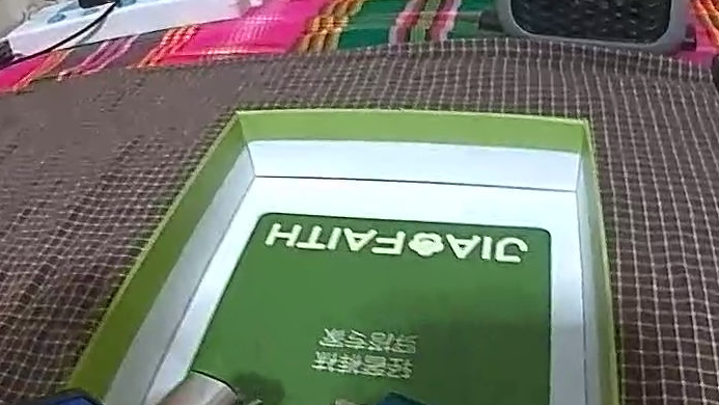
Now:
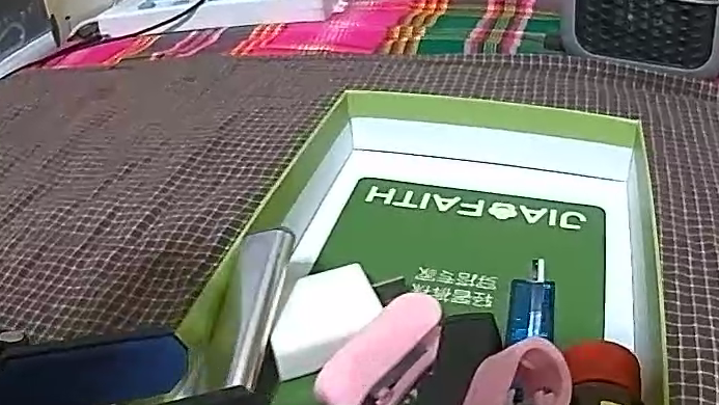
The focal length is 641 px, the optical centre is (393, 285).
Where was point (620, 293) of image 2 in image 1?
[569, 336]
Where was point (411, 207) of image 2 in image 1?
[318, 247]
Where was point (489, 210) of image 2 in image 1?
[410, 244]
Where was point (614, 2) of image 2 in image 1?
out of view
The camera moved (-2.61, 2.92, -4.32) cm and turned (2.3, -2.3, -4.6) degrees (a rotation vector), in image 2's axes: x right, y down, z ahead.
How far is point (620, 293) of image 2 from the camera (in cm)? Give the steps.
In image 1: (569, 336)
Lens distortion: too large to triangulate
Estimated depth ≈ 24.0 cm
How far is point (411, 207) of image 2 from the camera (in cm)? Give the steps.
In image 1: (318, 247)
Lens distortion: small
Corrected for the turn = (318, 247) rotated by (-2.3, 2.3, 4.6) degrees = (346, 268)
Shift in x = 346 − 411 = -65 px
Pixels from centre = 346 − 393 = -47 px
Depth = (focal length × move right − pixels from centre × move ahead) / shift = (641 × (-2.61) − (-47) × (-4.32)) / (-65) = (-1673.01 − 203.04) / (-65) = -1876.05 / (-65) = 28.9 cm
